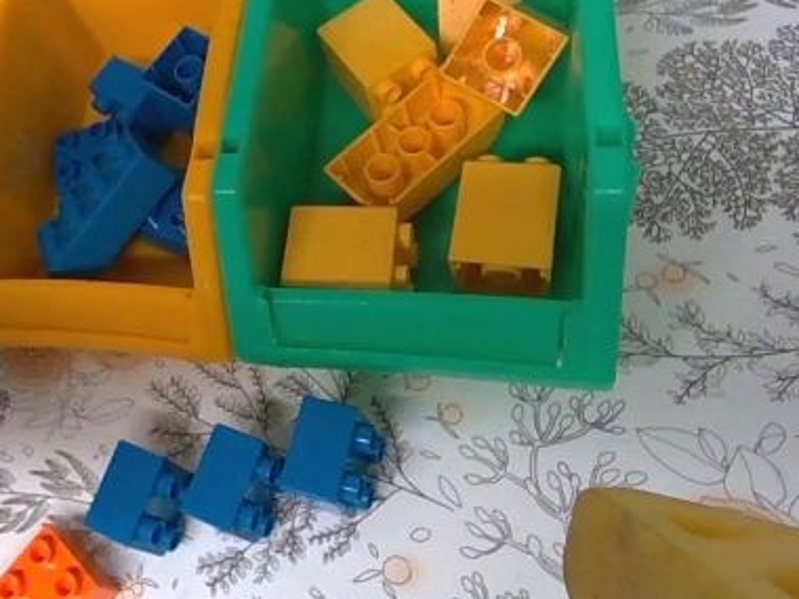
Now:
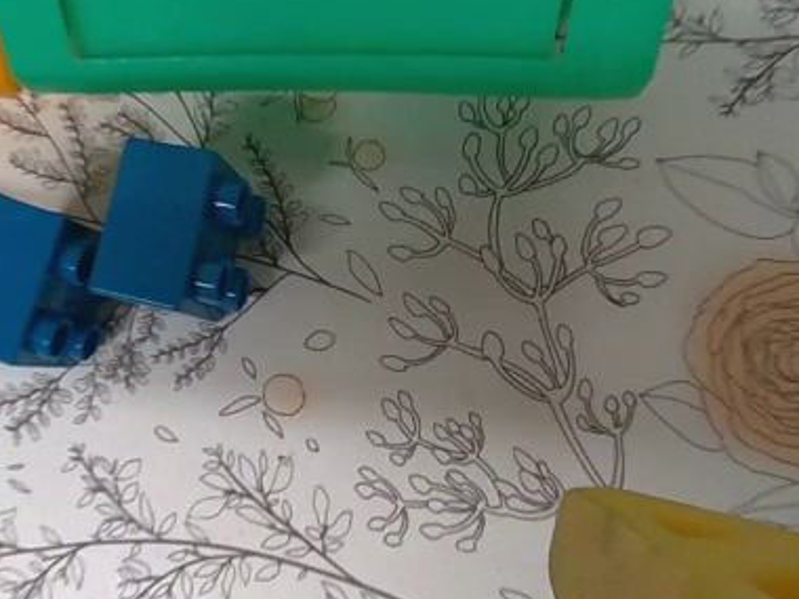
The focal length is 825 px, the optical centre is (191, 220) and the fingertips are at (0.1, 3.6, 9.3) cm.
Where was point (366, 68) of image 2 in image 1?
[448, 364]
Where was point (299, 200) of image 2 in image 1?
[407, 440]
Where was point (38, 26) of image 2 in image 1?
[255, 327]
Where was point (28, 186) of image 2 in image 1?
[228, 419]
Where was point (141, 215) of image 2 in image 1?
[311, 443]
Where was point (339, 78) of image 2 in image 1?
[432, 368]
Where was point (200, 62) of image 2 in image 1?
[348, 353]
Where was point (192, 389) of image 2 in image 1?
[334, 563]
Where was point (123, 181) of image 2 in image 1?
[300, 423]
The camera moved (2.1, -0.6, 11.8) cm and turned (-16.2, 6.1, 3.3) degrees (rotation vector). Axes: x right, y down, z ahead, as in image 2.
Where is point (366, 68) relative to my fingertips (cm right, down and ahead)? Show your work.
Same point in image 1: (448, 364)
Lens distortion: small
With the camera's turn undone = (448, 364) rotated by (16.2, -6.1, -3.3) degrees = (354, 116)
Parallax in y = 116 − 68 = 48 px
Pixels from centre = 116 − 220 = -104 px
Depth = (focal length × move down − pixels from centre × move ahead) / parallax = (825 × (-0.6) − (-104) × 11.8) / 48 = (-495 − (-1227.2)) / 48 = 732.2 / 48 = 15.3 cm
Right of the camera = (x − centre x) × depth / focal length = (366 − 191) × 15.3 / 825 = 3.2 cm
Down from the camera = (y − centre y) × depth / focal length = (68 − 220) × 15.3 / 825 = -2.8 cm
Offset = (right, down, depth) − fingertips = (3.2, -2.8, 15.3) − (0.1, 3.6, 9.3) = (3.1, -6.4, 6.0) cm
Between the fingers? no
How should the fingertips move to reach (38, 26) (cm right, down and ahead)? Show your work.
Same point in image 1: (255, 327)
Lens distortion: small
With the camera's turn undone = (255, 327) rotated by (16.2, -6.1, -3.3) degrees = (166, 91)
Parallax in x = 166 − 38 = 128 px
Pixels from centre = 166 − 191 = -25 px
Depth = (focal length × move right − pixels from centre × move ahead) / parallax = (825 × 2.1 − (-25) × 11.8) / 128 = (1732.5 − (-295)) / 128 = 2027.5 / 128 = 15.8 cm
Right of the camera = (x − centre x) × depth / focal length = (38 − 191) × 15.8 / 825 = -2.9 cm
Down from the camera = (y − centre y) × depth / focal length = (26 − 220) × 15.8 / 825 = -3.7 cm
Offset = (right, down, depth) − fingertips = (-2.9, -3.7, 15.8) − (0.1, 3.6, 9.3) = (-3.0, -7.3, 6.5) cm
Between the fingers? no
